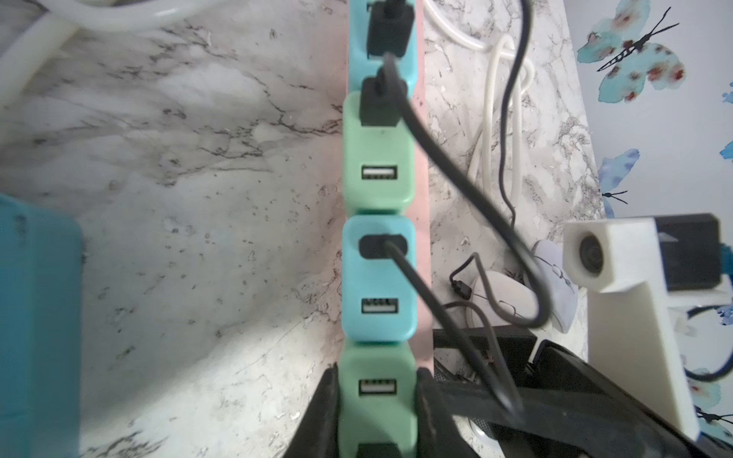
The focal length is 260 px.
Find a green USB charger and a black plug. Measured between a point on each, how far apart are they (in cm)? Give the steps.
Green USB charger: at (378, 418), depth ~ 6.8 cm
Black plug: at (383, 32), depth ~ 8.4 cm
Gap in the image plane ~ 10.8 cm
Depth gap = 8.4 - 6.8 = 1.6 cm
Distance = sqrt(gap in the image plane**2 + depth gap**2) = sqrt(10.8**2 + 1.6**2) = 10.9 cm
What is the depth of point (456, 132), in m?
0.222
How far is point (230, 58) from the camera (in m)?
0.130
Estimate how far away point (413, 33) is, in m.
0.092
